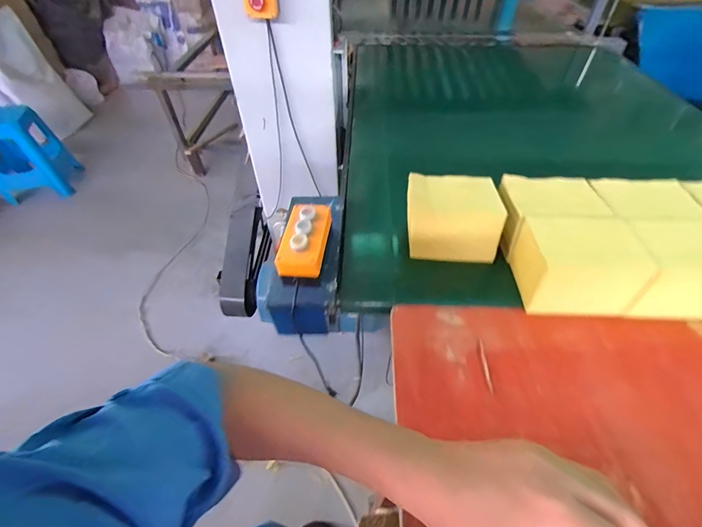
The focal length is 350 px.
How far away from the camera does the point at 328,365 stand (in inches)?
52.91

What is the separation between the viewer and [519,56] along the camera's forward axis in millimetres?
1931

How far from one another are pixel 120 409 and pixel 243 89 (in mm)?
982

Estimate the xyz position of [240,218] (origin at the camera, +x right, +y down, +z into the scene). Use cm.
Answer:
(-43.6, -17.8, 135.6)

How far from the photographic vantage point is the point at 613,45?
1.502 metres

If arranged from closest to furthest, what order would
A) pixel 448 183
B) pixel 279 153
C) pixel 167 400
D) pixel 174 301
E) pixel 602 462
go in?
pixel 167 400, pixel 602 462, pixel 448 183, pixel 279 153, pixel 174 301

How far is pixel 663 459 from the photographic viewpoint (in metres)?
0.448

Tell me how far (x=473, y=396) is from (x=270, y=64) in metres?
0.947

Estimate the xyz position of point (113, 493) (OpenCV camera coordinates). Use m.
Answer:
(-0.136, 0.132, 0.198)

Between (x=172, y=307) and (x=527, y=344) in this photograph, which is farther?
(x=172, y=307)

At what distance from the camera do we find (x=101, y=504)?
0.191 meters

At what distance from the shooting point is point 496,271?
2.339ft

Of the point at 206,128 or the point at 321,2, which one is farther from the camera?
the point at 206,128

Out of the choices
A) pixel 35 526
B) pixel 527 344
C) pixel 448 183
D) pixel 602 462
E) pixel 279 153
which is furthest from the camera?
pixel 279 153

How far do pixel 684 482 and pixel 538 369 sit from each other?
196 mm

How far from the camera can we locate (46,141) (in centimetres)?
198.4

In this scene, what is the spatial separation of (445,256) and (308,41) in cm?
70.3

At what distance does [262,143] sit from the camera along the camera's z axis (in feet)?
3.631

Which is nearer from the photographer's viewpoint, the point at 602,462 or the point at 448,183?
the point at 602,462

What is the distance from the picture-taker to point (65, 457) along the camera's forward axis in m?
0.190

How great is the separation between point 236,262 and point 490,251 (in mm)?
987

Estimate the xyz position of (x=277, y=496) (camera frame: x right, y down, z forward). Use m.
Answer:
(-0.241, 0.764, 1.137)

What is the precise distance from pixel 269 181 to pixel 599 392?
106.7 centimetres
